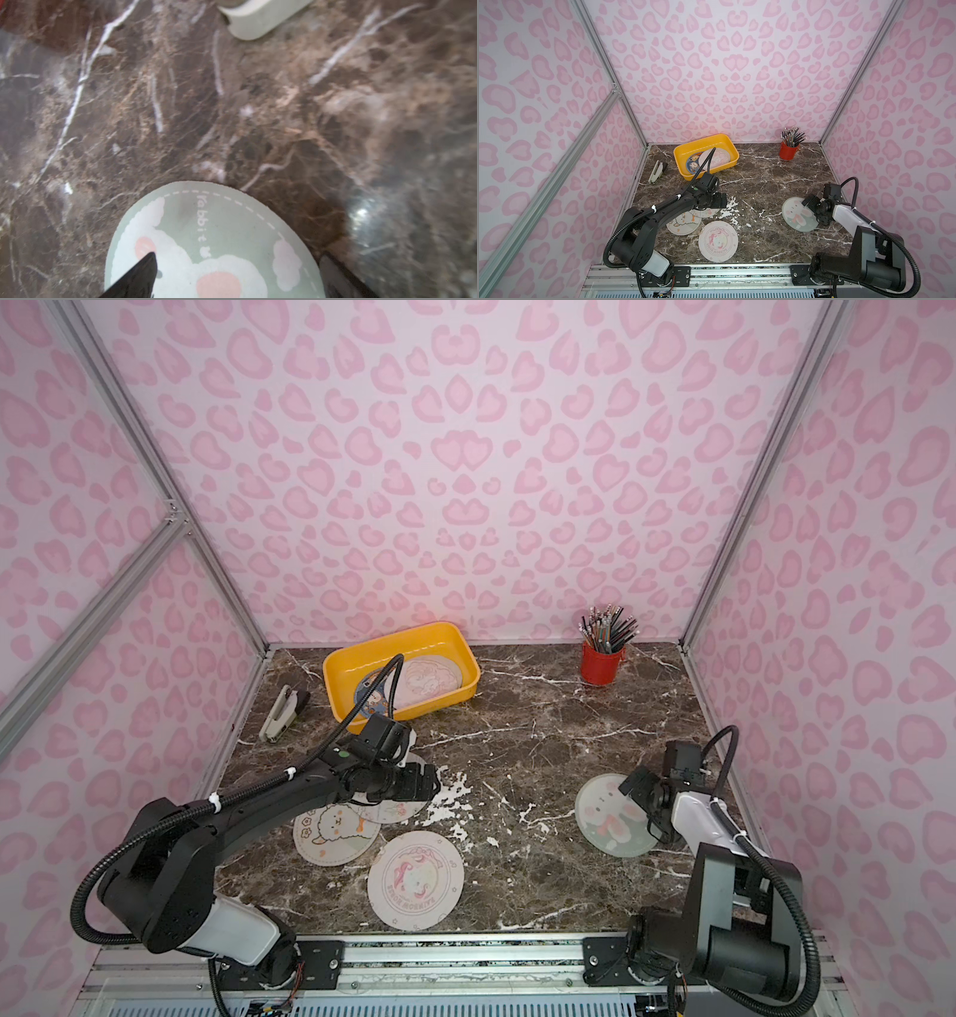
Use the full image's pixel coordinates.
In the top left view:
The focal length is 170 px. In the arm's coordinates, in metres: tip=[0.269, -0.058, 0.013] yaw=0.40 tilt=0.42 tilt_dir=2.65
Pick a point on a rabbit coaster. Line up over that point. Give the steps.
Rabbit coaster: pixel (206, 233)
Where the gripper would land: (240, 236)
Error right in the image ≈ -0.023 m
Error up in the image ≈ -0.002 m
Image right, in the arm's axes = (cos(yaw), sin(yaw)) = (cos(0.40), sin(0.40)) = (0.921, 0.389)
Image up, in the arm's axes = (-sin(yaw), cos(yaw)) = (-0.389, 0.921)
Move = error right · image right + error up · image up = -0.023 · (0.921, 0.389) + (-0.002) · (-0.389, 0.921) = (-0.020, -0.011) m
New position = tip + move = (0.269, -0.058) + (-0.020, -0.011) = (0.249, -0.069) m
Distance to move = √((-0.020)² + (-0.011)²) = 0.023 m
Lined up to begin with (within 0.02 m)? 0.023 ≥ 0.02, so no
